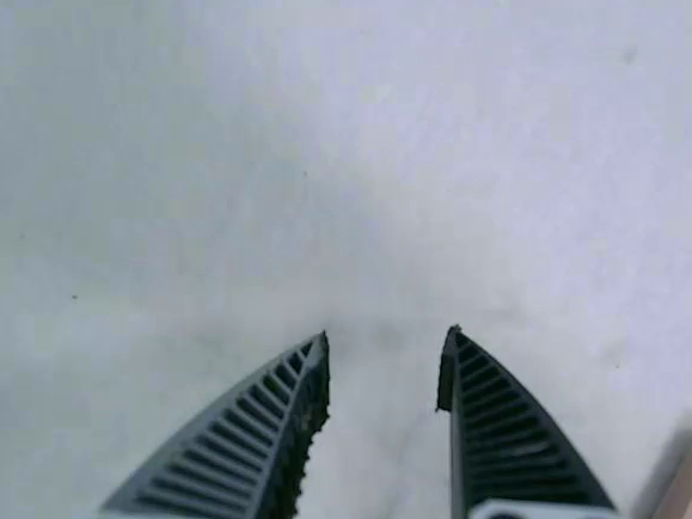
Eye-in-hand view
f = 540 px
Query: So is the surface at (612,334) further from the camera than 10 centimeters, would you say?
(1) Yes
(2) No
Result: 1
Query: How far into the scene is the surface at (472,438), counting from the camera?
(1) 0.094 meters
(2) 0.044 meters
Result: 1
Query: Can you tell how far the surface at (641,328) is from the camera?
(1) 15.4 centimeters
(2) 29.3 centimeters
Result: 1
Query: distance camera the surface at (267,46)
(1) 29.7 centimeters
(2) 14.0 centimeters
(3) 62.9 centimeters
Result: 2
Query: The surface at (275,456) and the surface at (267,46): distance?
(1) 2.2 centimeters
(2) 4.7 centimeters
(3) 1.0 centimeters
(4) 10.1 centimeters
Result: 4
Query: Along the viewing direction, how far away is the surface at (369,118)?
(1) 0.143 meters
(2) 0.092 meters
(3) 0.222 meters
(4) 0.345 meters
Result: 1
